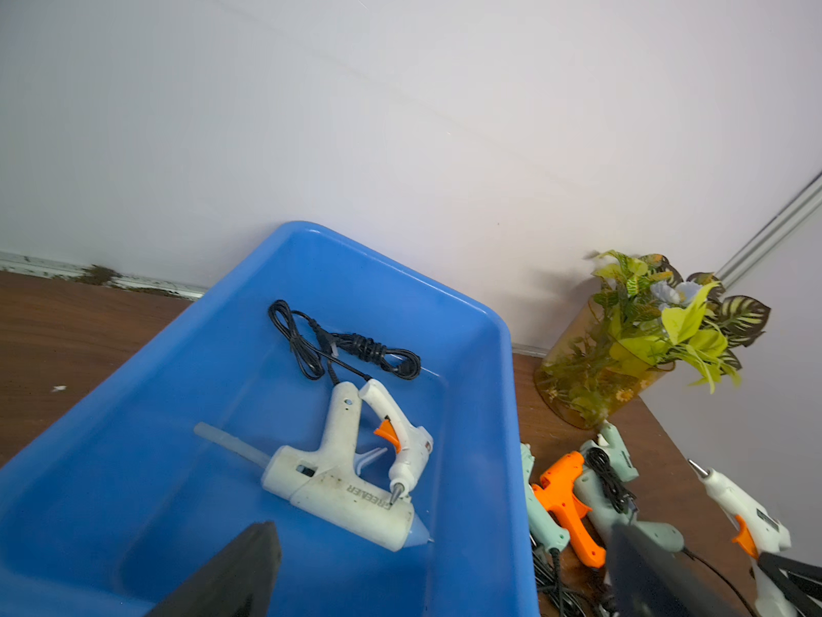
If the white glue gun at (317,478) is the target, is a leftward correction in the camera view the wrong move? no
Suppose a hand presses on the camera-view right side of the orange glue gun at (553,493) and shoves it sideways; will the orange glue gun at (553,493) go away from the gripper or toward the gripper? toward the gripper
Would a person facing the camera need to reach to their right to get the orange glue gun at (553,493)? no
